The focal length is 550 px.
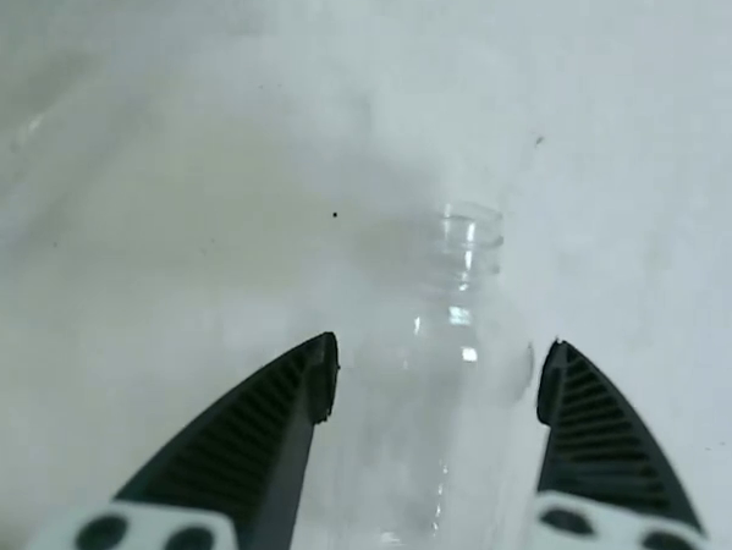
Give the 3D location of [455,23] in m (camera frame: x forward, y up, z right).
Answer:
(0.123, 0.056, 0.020)

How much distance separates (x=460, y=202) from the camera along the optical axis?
0.449 ft

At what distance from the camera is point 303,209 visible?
0.136 meters

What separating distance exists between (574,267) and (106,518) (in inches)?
4.66

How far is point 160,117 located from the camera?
0.128 metres

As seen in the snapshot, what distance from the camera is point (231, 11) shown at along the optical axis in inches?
4.75

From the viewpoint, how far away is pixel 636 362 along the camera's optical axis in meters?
0.154

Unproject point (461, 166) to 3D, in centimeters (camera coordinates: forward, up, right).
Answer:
(13.4, 2.6, 2.3)

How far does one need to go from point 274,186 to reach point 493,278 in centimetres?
6.1

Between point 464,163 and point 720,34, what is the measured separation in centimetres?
6.5

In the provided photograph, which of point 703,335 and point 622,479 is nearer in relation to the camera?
point 622,479

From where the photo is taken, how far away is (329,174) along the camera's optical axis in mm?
134

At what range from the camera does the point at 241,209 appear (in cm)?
13.6

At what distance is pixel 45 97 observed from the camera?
12.6 cm

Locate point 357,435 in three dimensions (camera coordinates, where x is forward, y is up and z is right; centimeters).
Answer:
(14.4, -4.2, -0.2)

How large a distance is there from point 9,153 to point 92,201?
0.021 meters

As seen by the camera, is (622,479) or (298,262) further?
(298,262)

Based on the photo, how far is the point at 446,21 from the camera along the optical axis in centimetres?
12.3

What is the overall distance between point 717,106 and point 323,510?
0.469 ft

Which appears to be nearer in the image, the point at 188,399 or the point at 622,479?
the point at 622,479

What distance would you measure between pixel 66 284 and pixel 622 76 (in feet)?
0.475
